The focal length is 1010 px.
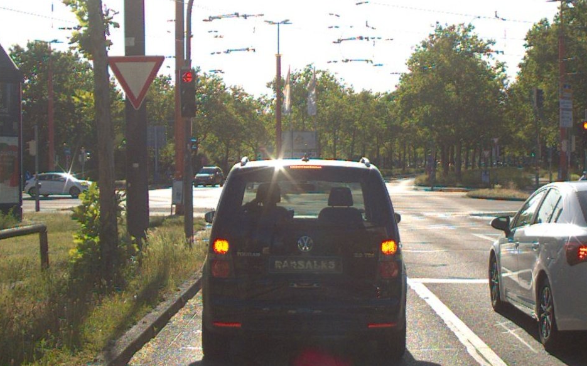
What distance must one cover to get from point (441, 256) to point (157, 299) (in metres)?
9.29

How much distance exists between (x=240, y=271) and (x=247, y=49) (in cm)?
2532

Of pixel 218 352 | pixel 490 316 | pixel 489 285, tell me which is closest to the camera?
pixel 218 352

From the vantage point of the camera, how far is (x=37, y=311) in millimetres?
9265

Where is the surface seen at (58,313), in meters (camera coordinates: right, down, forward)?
(-2.09, 1.10, 9.05)

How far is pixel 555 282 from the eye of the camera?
344 inches

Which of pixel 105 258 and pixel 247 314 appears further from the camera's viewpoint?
pixel 105 258

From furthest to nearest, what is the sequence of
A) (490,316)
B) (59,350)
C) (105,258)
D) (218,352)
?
(105,258), (490,316), (218,352), (59,350)

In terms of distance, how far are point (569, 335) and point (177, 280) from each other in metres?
5.79

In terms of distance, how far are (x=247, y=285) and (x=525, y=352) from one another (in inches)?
99.8

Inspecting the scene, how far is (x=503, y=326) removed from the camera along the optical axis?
409 inches

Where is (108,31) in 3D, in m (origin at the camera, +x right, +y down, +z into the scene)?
(-2.30, -1.81, 12.66)

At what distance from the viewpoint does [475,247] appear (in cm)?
2202

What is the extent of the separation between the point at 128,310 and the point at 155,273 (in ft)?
9.71

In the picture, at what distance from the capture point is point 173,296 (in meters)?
11.3

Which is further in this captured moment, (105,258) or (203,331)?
(105,258)

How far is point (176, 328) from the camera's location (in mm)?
10185

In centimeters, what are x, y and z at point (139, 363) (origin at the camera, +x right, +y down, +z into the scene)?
(-125, 139, 827)

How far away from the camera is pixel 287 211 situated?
9.71 m

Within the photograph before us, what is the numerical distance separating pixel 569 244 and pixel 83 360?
409 centimetres

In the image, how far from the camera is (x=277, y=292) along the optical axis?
7.99 m

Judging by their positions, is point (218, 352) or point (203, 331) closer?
point (218, 352)

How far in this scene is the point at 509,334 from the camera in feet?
31.6
